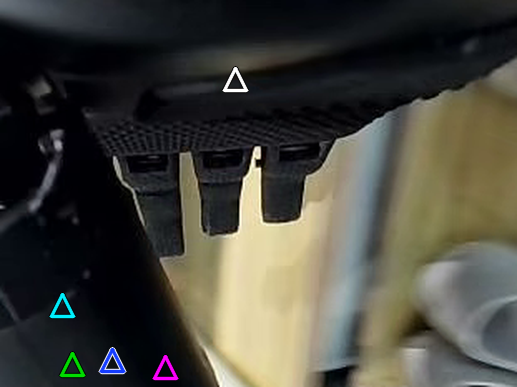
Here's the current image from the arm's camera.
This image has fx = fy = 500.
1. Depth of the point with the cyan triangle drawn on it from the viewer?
Seen from the camera, the point with the cyan triangle drawn on it lies at a depth of 55 millimetres.
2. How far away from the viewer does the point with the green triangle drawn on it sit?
The distance between the lens and the point with the green triangle drawn on it is 57 millimetres.
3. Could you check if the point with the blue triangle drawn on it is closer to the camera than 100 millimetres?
Yes.
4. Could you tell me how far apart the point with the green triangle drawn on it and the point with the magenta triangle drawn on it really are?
A straight line from the point with the green triangle drawn on it to the point with the magenta triangle drawn on it would be 14 millimetres long.
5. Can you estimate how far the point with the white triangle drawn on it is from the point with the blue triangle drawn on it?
The real-world distance between the point with the blue triangle drawn on it and the point with the white triangle drawn on it is approximately 37 millimetres.
